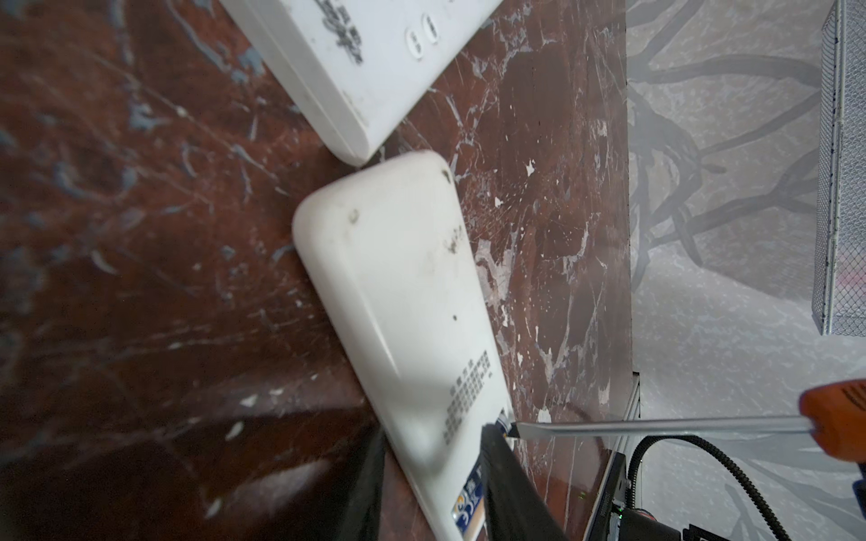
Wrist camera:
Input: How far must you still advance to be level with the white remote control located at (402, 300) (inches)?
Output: Counting only the direction the gripper points, the white remote control located at (402, 300) is ahead of the jaw tips by 0.5 inches.
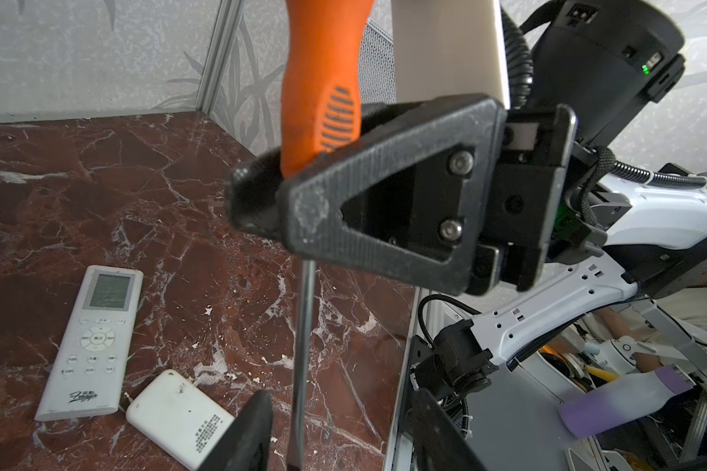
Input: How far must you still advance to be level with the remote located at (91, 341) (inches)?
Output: Counting only the direction the gripper points, the remote located at (91, 341) is ahead of the jaw tips by 6.2 inches.
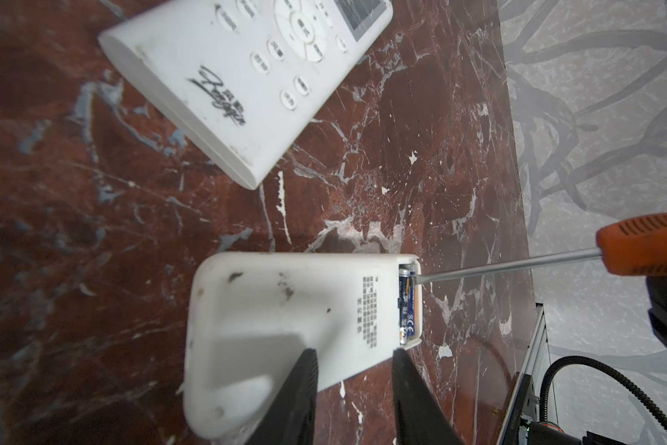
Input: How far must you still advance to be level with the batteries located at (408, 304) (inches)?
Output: Counting only the direction the gripper points, the batteries located at (408, 304) is ahead of the jaw tips by 2.0 inches.
